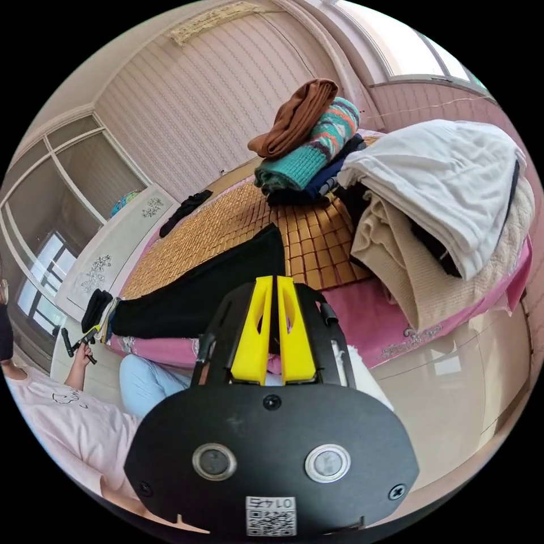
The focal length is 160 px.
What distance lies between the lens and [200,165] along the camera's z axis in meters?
1.549

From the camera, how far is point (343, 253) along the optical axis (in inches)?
10.31

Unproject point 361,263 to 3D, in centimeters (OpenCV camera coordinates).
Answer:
(11.6, -1.9, 19.1)

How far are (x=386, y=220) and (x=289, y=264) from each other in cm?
19.0

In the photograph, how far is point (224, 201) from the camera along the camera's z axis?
2.740ft

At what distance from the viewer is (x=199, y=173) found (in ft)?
5.314

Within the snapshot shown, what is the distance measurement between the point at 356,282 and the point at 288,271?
0.124m

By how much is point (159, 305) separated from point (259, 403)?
0.565 meters

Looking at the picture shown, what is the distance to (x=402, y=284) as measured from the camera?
0.462 feet

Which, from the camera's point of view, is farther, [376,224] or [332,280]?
[332,280]

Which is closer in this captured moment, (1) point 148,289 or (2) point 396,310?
(2) point 396,310

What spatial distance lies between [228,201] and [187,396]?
0.906 m

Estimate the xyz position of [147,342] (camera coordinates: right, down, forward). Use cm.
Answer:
(-42.9, 21.8, 41.3)

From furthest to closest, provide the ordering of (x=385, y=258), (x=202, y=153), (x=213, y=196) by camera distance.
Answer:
1. (x=202, y=153)
2. (x=213, y=196)
3. (x=385, y=258)

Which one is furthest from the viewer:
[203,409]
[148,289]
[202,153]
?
[202,153]

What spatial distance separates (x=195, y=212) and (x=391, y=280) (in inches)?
49.25

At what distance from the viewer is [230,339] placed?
0.071 m

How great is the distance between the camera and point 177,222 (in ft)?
4.018

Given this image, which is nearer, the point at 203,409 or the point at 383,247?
the point at 203,409

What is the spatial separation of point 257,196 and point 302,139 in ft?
1.183

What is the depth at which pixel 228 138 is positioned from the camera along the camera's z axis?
4.386 ft

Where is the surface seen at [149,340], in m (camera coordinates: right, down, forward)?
(-0.405, 0.205, 0.405)

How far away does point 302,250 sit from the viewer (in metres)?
0.312
